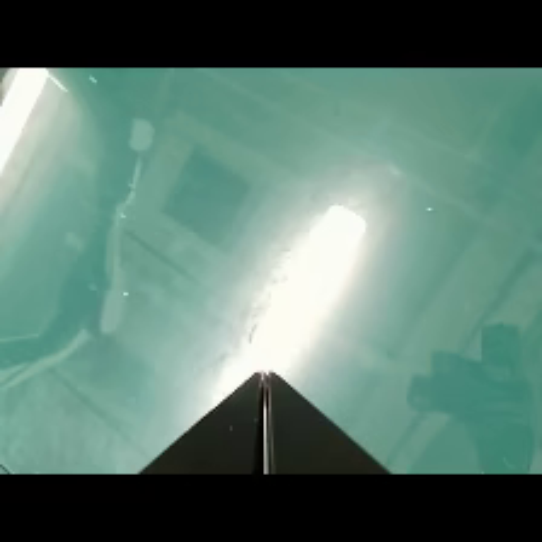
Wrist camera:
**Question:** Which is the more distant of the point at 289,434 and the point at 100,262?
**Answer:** Seen from the camera, of the point at 289,434 and the point at 100,262 the further one is the point at 100,262.

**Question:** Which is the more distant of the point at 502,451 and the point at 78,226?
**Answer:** Seen from the camera, of the point at 502,451 and the point at 78,226 the further one is the point at 78,226.

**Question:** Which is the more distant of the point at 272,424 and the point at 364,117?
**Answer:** Seen from the camera, of the point at 272,424 and the point at 364,117 the further one is the point at 364,117.

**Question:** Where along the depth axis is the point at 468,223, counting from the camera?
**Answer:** Seen from the camera, the point at 468,223 lies at a depth of 34.6 cm.

